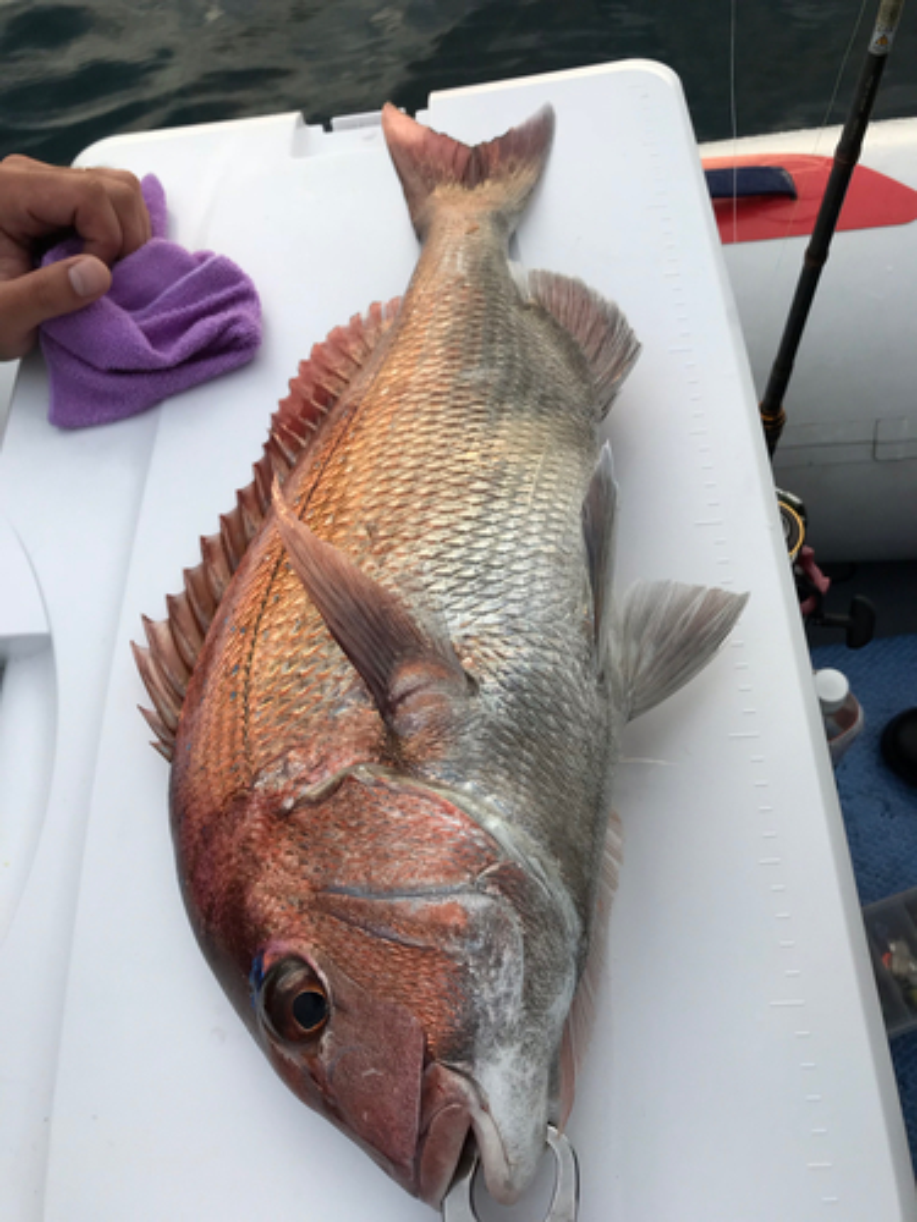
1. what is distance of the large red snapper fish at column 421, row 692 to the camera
roughly 70.8 cm
